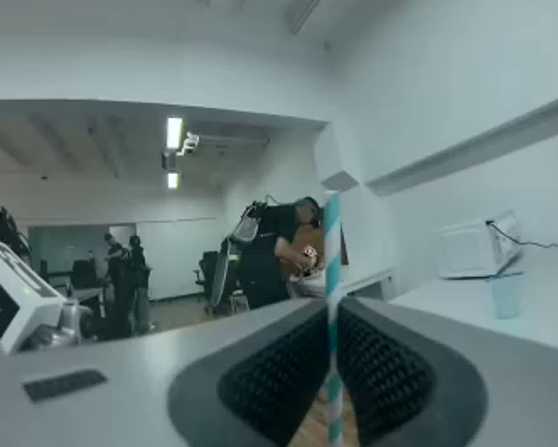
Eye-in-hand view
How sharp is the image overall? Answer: Somewhat soft and blurry
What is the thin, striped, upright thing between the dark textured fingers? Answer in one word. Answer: Straw
If I'm looking through this camera, how far away is the striped straw at pixel x=332, y=235? No need to be exact. Write numbers in words. Answer: eleven centimetres
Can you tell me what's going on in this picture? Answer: A gripper with dark, textured fingers holds a striped straw upright over a table, while people stand in the white-walled room behind it.
